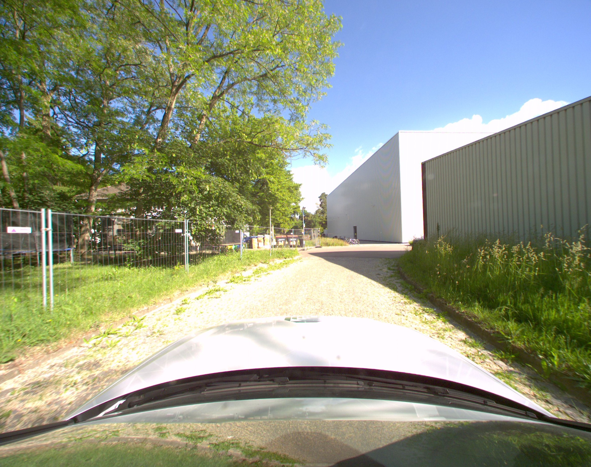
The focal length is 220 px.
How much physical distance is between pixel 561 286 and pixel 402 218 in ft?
88.0

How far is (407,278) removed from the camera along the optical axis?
695 centimetres

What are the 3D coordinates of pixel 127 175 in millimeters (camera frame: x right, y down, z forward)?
(-5639, -1826, 7235)

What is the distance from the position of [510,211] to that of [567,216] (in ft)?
5.69

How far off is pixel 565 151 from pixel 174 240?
1427 cm

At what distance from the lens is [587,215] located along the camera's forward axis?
249 inches

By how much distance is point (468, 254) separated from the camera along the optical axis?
5.10 meters

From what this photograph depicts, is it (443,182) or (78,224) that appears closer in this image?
(443,182)

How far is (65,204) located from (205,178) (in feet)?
38.9

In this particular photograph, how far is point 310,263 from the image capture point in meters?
11.5

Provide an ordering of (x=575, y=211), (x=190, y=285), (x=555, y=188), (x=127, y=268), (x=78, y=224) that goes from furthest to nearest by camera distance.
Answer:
1. (x=78, y=224)
2. (x=127, y=268)
3. (x=555, y=188)
4. (x=575, y=211)
5. (x=190, y=285)

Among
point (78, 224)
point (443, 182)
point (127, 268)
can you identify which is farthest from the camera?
point (78, 224)

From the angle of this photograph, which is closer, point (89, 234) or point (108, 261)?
point (108, 261)

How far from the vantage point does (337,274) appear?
7.92 m

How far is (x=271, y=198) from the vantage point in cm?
2876

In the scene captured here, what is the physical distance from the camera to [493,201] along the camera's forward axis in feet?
30.0

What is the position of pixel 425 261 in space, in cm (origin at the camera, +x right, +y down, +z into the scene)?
(392, 90, 687)

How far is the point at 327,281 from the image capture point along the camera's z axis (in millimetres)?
7085

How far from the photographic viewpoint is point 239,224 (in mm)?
9290

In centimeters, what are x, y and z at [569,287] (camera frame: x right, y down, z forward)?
(411, 83, 336)

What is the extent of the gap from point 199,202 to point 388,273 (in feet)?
24.4

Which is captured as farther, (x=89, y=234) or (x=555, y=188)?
(x=89, y=234)

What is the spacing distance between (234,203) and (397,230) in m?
26.4
